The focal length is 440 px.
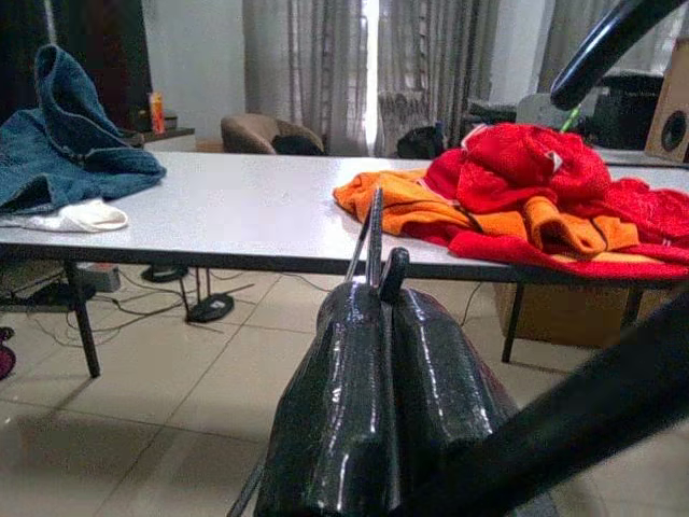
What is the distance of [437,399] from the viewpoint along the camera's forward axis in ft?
0.208

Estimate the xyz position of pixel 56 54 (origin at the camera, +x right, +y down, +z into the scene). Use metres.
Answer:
(-0.441, -0.307, 0.655)

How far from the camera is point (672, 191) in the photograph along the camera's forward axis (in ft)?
1.980

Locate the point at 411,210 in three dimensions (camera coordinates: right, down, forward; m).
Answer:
(0.077, -0.058, 0.543)

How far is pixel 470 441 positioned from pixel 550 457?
12 millimetres

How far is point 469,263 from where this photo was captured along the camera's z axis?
465mm

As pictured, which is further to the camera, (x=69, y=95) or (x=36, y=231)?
(x=69, y=95)

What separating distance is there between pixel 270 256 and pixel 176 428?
36.83 inches

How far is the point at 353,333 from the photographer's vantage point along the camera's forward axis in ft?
0.239

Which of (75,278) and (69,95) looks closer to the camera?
(69,95)

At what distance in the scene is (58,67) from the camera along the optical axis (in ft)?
2.140

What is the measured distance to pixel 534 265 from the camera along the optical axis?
1.487ft

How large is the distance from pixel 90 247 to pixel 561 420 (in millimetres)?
530

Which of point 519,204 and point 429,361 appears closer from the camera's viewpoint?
point 429,361

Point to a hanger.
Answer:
[369, 232]

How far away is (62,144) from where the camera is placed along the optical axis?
27.13 inches

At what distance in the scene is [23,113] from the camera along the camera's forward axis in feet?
2.322

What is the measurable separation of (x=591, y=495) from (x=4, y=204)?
51.29 inches
